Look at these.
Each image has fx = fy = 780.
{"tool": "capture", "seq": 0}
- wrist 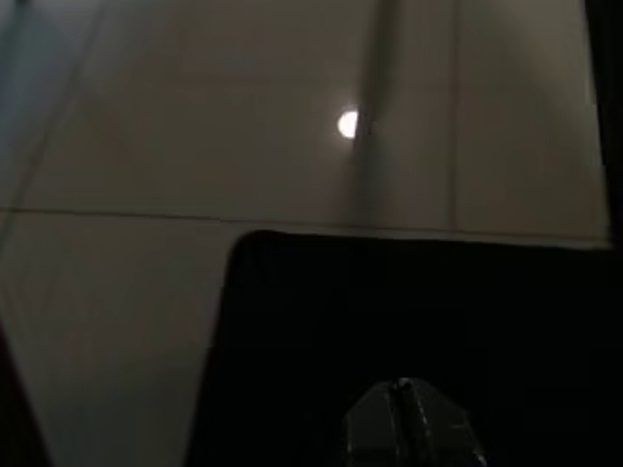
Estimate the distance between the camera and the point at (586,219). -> 97.2cm
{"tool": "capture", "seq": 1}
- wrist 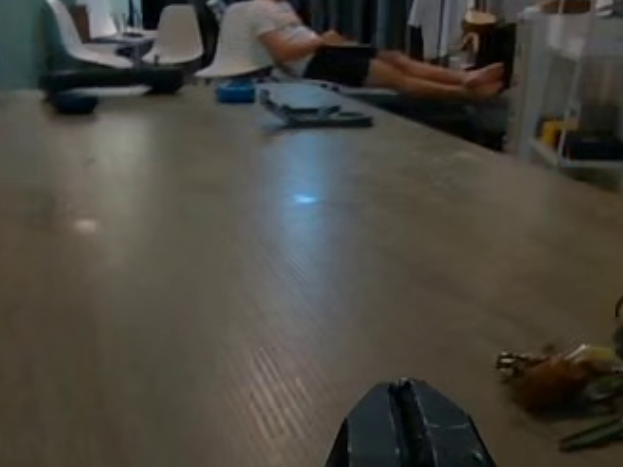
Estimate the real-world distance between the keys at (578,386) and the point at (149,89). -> 104.6cm
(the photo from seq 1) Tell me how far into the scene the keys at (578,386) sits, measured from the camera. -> 34.6cm
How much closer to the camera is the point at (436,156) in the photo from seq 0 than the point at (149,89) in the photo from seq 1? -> 20.1cm
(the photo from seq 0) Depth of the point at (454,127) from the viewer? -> 110.9cm
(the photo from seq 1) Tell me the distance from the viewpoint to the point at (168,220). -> 61.3cm
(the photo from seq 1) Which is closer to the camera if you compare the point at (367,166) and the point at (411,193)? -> the point at (411,193)
